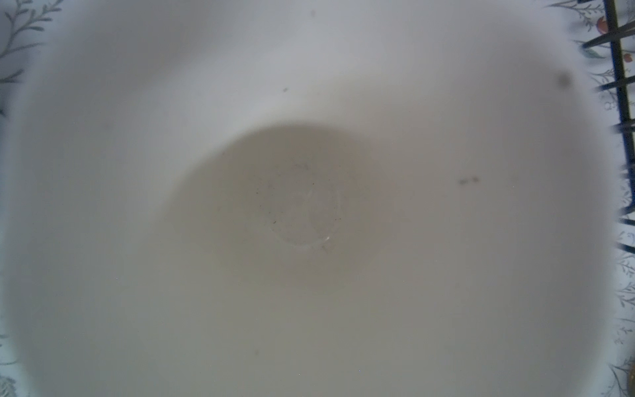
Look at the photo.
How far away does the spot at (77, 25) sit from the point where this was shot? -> Estimated at 14.4 centimetres.
